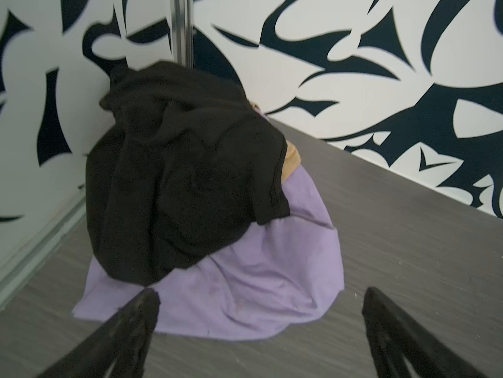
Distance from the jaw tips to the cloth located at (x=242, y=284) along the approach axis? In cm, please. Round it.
about 13cm
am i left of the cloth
no
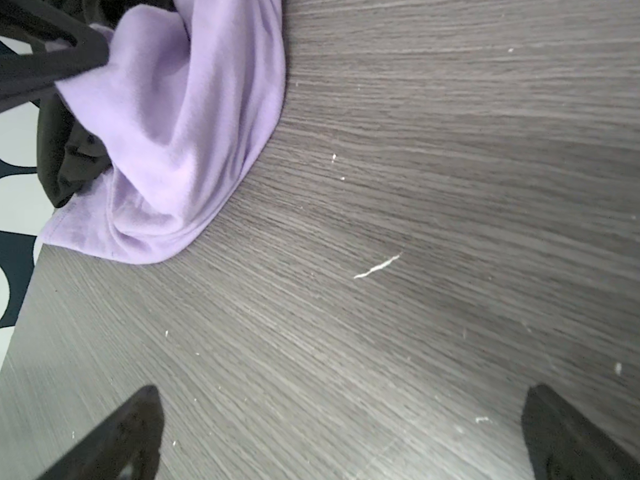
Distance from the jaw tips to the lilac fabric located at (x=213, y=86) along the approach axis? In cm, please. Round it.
about 14cm
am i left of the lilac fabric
no
